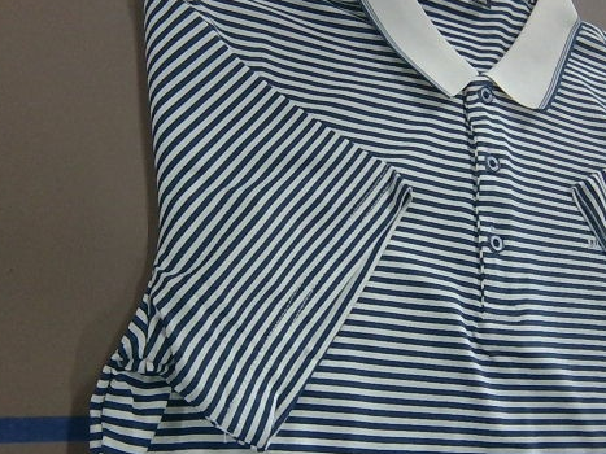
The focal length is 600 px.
Checking: how far is the spot at (437, 420) from my camera right now? In centimetres, please. A rough figure will do. Answer in JSON. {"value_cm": 31}
Is the spot at (186, 437) out past 12 cm from the camera? Answer in JSON. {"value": true}
If I'm looking through this camera, how far away is the spot at (105, 422)? In centimetres, please. A rough figure will do. Answer in JSON. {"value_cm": 26}
Please determine how far apart the spot at (505, 318) and the spot at (186, 437) are. In centimetres, please. A rough figure will do. Answer in JSON. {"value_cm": 19}
depth from camera for the spot at (33, 135)
In centimetres, please. A rough figure will do. Answer in JSON. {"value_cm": 29}
